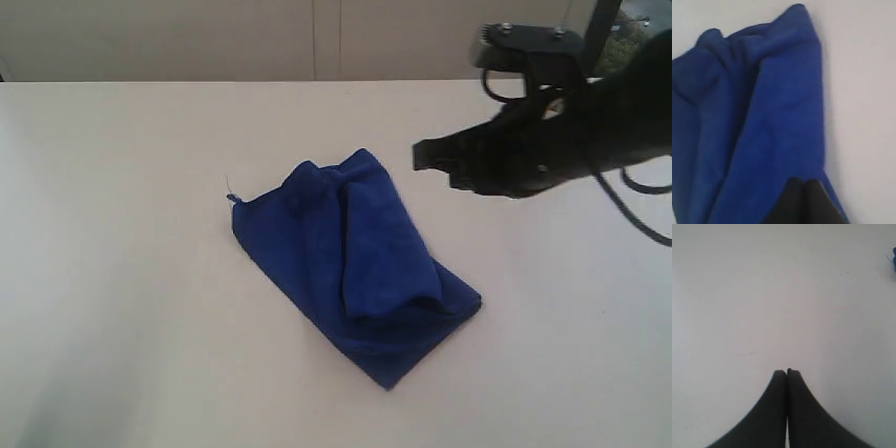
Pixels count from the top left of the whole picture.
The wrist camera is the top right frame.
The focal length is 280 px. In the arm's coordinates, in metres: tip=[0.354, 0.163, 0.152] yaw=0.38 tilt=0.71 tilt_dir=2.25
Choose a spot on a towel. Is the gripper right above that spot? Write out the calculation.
Towel: at (747, 132)
Spot straight below the gripper: (839, 210)
Error right in the picture: about -0.088 m
Error up in the picture: about 0.075 m
Picture right, in the arm's axes = (cos(yaw), sin(yaw)) = (cos(0.38), sin(0.38)) = (0.929, 0.371)
Picture up, in the arm's axes = (-sin(yaw), cos(yaw)) = (-0.371, 0.929)
Move = error right * picture right + error up * picture up = -0.088 * (0.929, 0.371) + 0.075 * (-0.371, 0.929) = (-0.110, 0.037) m
Goal = tip + move = (0.354, 0.163) + (-0.110, 0.037) = (0.244, 0.200) m
Length of the move = sqrt((-0.110)^2 + 0.037^2) = 0.116 m
Lined up (within 0.02 m)? 0.116 >= 0.02, so no
